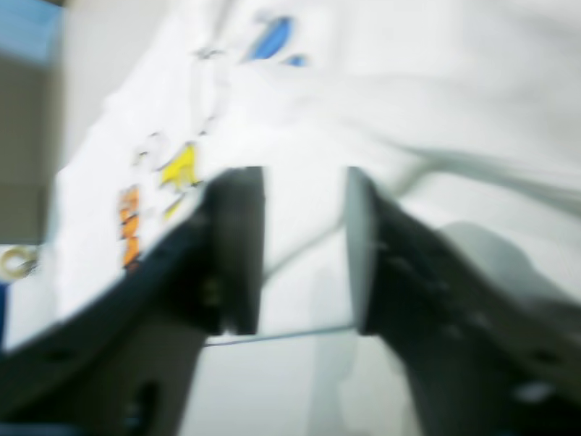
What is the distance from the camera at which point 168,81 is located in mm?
424

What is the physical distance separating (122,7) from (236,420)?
53.6 centimetres

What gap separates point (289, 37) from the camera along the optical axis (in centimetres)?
28.6

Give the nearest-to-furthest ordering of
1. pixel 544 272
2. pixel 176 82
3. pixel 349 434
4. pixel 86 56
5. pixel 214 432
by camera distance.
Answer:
1. pixel 544 272
2. pixel 349 434
3. pixel 214 432
4. pixel 176 82
5. pixel 86 56

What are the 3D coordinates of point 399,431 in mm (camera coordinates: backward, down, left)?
(-190, 104, -53)

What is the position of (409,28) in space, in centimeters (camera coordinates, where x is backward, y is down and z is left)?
(-21.2, -10.4, -6.6)

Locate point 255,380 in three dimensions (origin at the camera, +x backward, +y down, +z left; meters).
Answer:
(-0.271, 0.109, 0.023)

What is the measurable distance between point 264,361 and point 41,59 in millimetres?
795

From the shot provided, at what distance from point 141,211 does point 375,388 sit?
1.051 ft

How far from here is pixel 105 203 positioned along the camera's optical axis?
512 mm

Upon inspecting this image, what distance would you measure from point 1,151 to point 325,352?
2.385ft

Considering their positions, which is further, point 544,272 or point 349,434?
point 349,434

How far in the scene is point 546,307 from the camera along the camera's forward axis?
0.461 feet

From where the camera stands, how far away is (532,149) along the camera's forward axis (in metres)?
0.159

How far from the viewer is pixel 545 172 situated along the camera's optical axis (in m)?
0.155

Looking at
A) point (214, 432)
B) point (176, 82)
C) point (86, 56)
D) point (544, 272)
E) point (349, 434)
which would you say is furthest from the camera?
point (86, 56)

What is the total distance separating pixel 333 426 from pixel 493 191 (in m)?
0.152

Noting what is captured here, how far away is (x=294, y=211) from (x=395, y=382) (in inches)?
4.73

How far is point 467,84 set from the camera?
184 mm

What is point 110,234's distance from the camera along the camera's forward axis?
48.7 centimetres

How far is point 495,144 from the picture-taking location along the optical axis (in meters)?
0.170

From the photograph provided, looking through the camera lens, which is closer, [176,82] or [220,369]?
[220,369]

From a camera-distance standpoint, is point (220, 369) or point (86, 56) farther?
point (86, 56)
